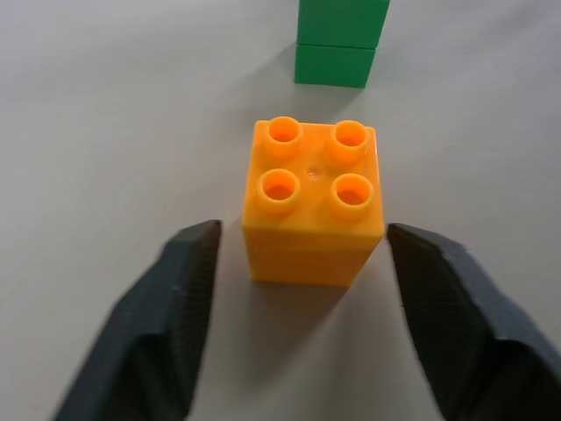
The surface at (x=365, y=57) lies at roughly 14.2 centimetres from the camera.
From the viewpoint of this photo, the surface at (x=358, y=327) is 9.9 centimetres away.
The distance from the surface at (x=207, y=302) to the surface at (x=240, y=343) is 1.9 centimetres.
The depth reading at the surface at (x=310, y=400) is 9.0 centimetres.
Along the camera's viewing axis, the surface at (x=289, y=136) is 9.5 centimetres out.
